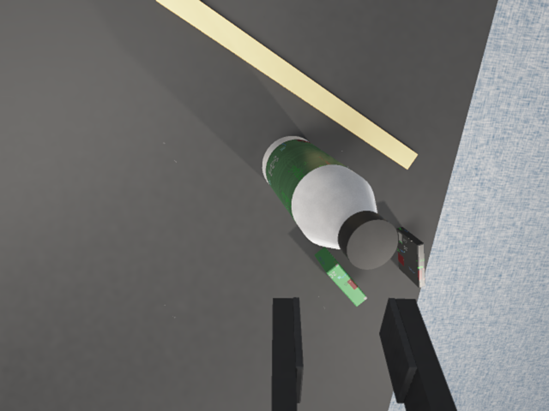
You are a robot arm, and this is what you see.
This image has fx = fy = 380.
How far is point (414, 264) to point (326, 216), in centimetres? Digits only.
20.5

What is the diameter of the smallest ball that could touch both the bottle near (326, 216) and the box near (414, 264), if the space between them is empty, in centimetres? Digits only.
11.5

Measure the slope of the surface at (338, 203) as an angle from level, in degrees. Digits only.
67

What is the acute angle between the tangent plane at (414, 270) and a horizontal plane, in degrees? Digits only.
88

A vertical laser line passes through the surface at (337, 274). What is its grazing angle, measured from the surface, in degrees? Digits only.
90

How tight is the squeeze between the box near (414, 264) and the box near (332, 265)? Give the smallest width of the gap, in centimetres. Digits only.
5.5

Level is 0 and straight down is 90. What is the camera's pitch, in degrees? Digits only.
65

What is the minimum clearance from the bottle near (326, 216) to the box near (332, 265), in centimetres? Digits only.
7.1

